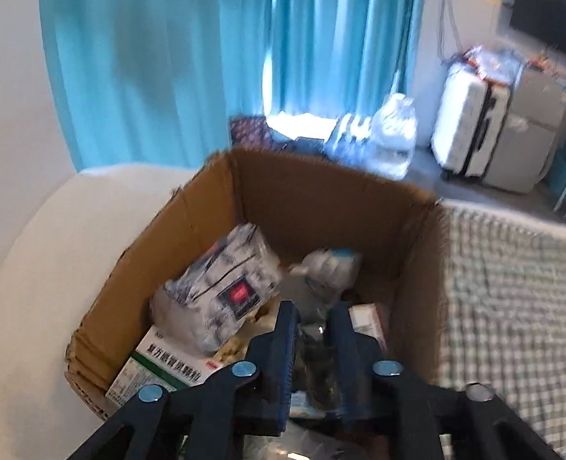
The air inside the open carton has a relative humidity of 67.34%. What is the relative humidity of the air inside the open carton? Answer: 67.34%
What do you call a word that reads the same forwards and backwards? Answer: A palindrome
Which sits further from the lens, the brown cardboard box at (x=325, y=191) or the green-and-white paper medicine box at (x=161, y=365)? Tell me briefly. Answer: It would be the brown cardboard box.
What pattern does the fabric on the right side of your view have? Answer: It has a checked pattern of dark and light squares.
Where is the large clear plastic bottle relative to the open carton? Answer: It is just behind the carton, in front of the curtains.
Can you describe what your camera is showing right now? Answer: My dark gripper is reaching into an open cardboard box holding packets and small boxes, with a checked cloth, blue curtains and pale suitcase-like objects around it.
